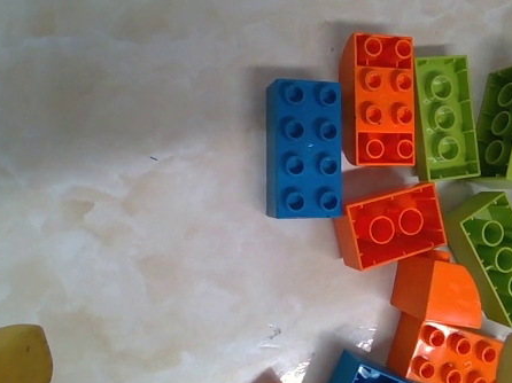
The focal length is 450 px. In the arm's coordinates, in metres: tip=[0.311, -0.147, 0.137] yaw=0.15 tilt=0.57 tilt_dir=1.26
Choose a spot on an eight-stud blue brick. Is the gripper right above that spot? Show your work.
Eight-stud blue brick: pixel (304, 149)
Going straight down, the gripper lands at: (202, 272)
Offset right in the picture ≈ 0.043 m
Offset up in the picture ≈ 0.057 m
Picture right, in the arm's axes = (cos(yaw), sin(yaw)) = (cos(0.15), sin(0.15)) = (0.989, 0.149)
Picture up, in the arm's axes = (-sin(yaw), cos(yaw)) = (-0.149, 0.989)
Move = offset right × picture right + offset up × picture up = 0.043 × (0.989, 0.149) + 0.057 × (-0.149, 0.989) = (0.034, 0.063) m
Goal = tip + move = (0.311, -0.147) + (0.034, 0.063) = (0.345, -0.084) m
Length of the move = √(0.034² + 0.063²) = 0.072 m
Lined up (within 0.02 m)? 0.072 ≥ 0.02, so no
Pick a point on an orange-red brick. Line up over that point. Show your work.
Orange-red brick: pixel (379, 98)
Going straight down, the gripper lands at: (202, 272)
Offset right in the picture ≈ 0.080 m
Offset up in the picture ≈ 0.084 m
Picture right, in the arm's axes = (cos(yaw), sin(yaw)) = (cos(0.15), sin(0.15)) = (0.989, 0.149)
Picture up, in the arm's axes = (-sin(yaw), cos(yaw)) = (-0.149, 0.989)
Move = offset right × picture right + offset up × picture up = 0.080 × (0.989, 0.149) + 0.084 × (-0.149, 0.989) = (0.067, 0.095) m
Goal = tip + move = (0.311, -0.147) + (0.067, 0.095) = (0.378, -0.052) m
Length of the move = √(0.067² + 0.095²) = 0.116 m
Lined up before the move (within 0.02 m)? 0.116 ≥ 0.02, so no
